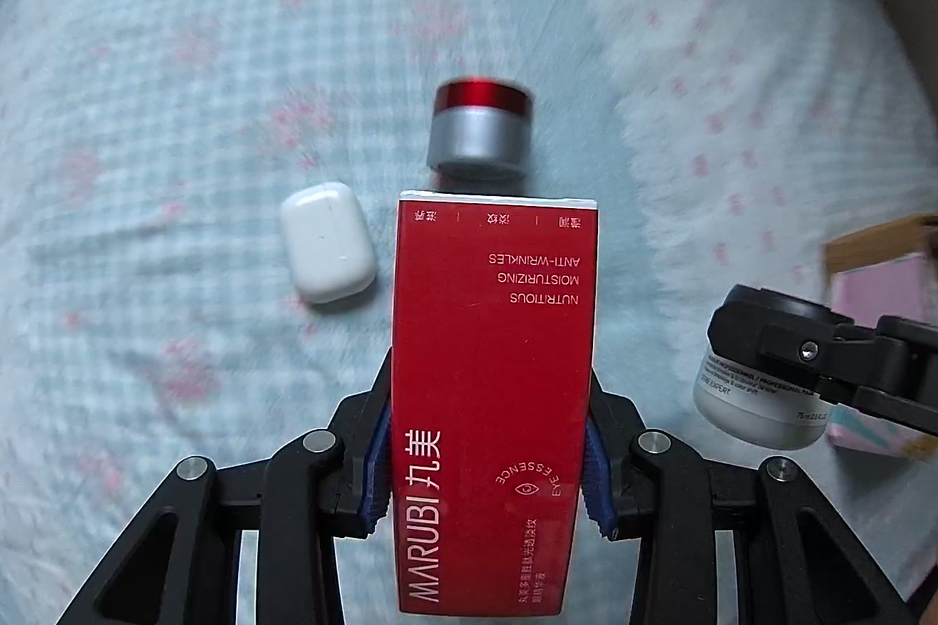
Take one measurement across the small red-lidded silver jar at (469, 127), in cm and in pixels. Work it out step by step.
Real span ≈ 4.9 cm
Opposite edges: (432, 124), (530, 133)
Span in the image = √((530 − 432)² + (133 − 124)²) = 98 px
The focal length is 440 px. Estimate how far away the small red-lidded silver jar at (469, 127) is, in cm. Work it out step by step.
Distance from the camera = focal length × real span / span in the image = 440 × 4.9 / 98 = 22.0 cm
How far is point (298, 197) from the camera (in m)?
0.208
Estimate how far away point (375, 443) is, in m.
0.078
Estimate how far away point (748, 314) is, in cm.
11.2
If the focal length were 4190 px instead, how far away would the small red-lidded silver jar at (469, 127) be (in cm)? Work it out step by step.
Distance from the camera = focal length × real span / span in the image = 4190 × 4.9 / 98 = 209.5 cm
